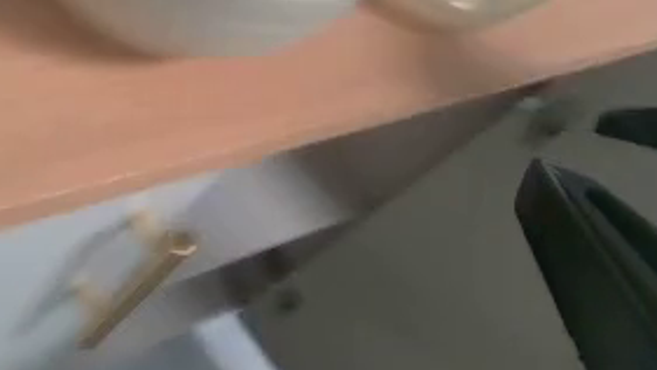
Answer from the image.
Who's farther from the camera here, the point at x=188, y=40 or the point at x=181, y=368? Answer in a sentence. I'd go with the point at x=181, y=368.
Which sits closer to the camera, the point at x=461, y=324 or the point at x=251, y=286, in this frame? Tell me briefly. Looks like the point at x=461, y=324.
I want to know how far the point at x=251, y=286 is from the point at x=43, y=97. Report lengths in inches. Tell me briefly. Roughly 30.8 inches.
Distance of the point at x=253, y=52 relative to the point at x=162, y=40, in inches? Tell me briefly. Looks like 1.1 inches.
